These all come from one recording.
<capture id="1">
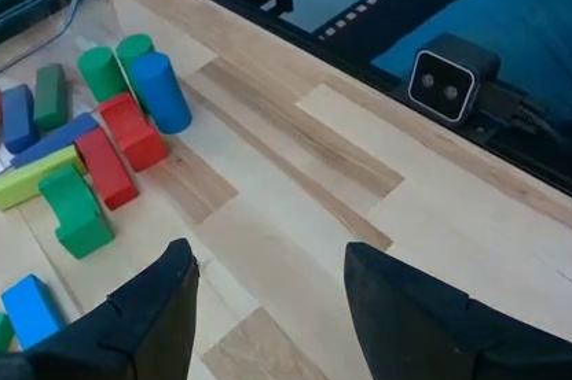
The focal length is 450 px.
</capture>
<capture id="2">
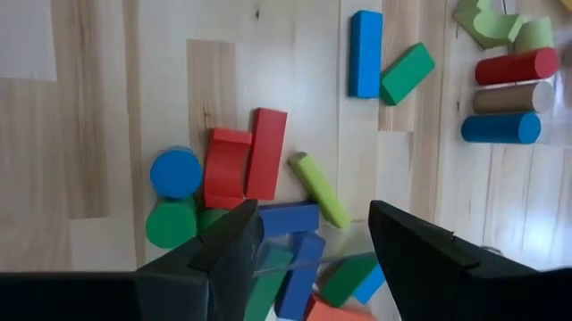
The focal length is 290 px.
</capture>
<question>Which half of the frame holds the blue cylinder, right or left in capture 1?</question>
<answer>left</answer>
